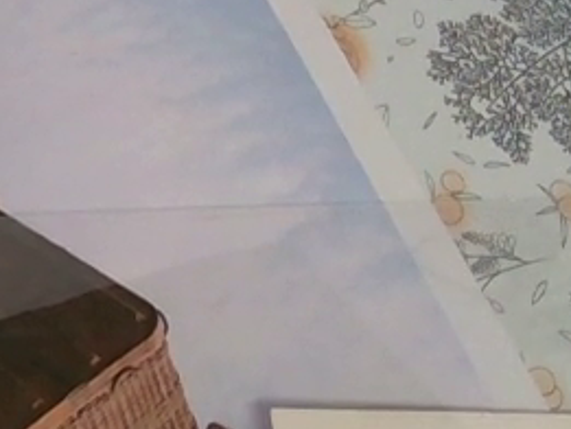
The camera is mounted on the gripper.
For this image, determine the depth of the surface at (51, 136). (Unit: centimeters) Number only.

29.0

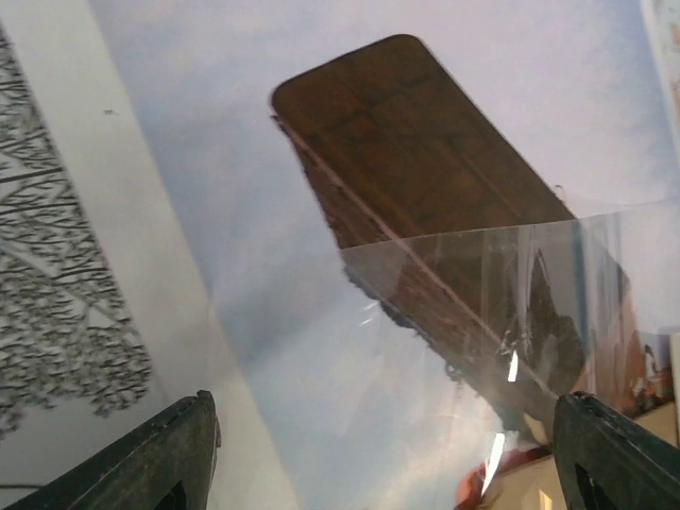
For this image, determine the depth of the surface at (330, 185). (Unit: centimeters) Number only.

12.4

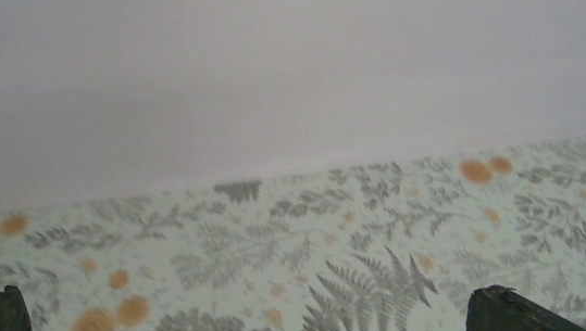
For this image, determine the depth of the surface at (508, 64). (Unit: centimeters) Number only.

53.9

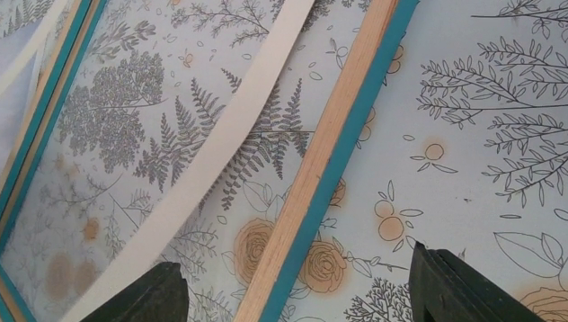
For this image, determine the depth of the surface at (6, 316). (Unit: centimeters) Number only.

34.0

